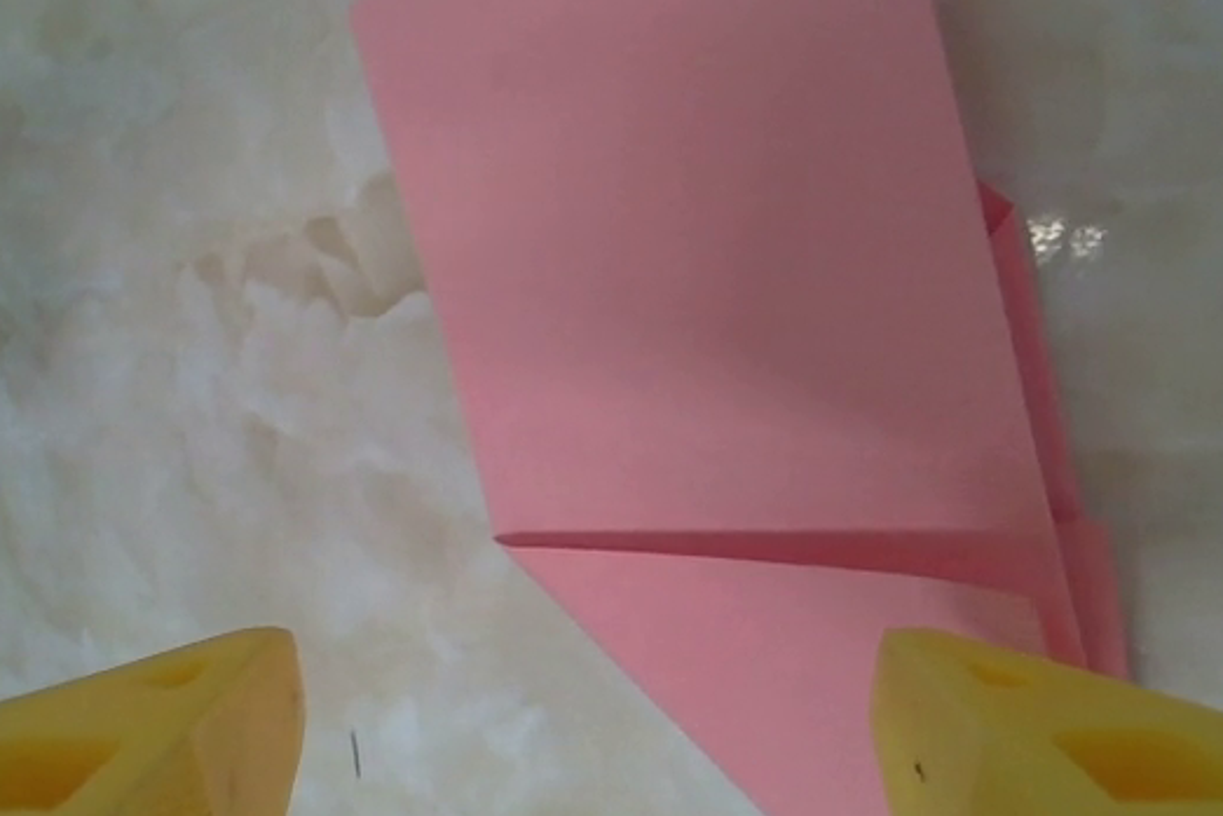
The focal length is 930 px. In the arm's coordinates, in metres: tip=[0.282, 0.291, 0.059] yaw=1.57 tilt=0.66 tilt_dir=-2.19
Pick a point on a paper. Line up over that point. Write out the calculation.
Paper: pixel (715, 266)
Where the gripper would land: (763, 542)
Error right in the image ≈ -0.008 m
Error up in the image ≈ 0.040 m
Image right, in the arm's axes = (cos(yaw), sin(yaw)) = (cos(1.57), sin(1.57)) = (0.001, 1.000)
Image up, in the arm's axes = (-sin(yaw), cos(yaw)) = (-1.000, 0.001)
Move = error right × image right + error up × image up = -0.008 × (0.001, 1.000) + 0.040 × (-1.000, 0.001) = (-0.040, -0.008) m
Goal = tip + move = (0.282, 0.291) + (-0.040, -0.008) = (0.242, 0.283) m
Distance to move = √((-0.040)² + (-0.008)²) = 0.041 m
Lined up before moving (within 0.02 m)? 0.041 ≥ 0.02, so no
